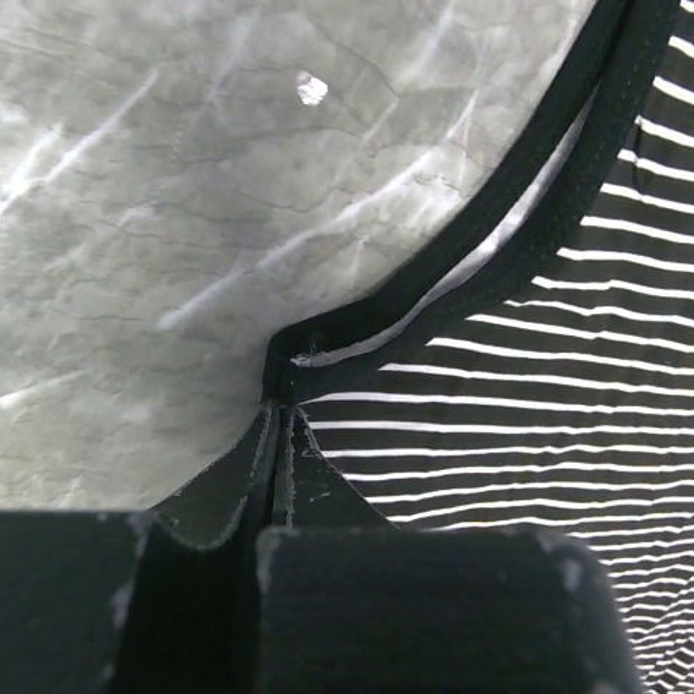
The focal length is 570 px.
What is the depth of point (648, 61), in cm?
14.5
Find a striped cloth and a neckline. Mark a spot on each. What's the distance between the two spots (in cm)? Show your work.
Striped cloth: at (594, 408), depth ≈ 21.0 cm
Neckline: at (620, 44), depth ≈ 14.3 cm
Offset across the image ≈ 10.3 cm
Depth offset = 21.0 - 14.3 = 6.7 cm
Straight-line distance = √(offset across the image² + depth offset²) = √(10.3² + 6.7²) = 12.3 cm
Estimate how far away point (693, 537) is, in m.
0.283
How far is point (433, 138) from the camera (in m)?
0.141
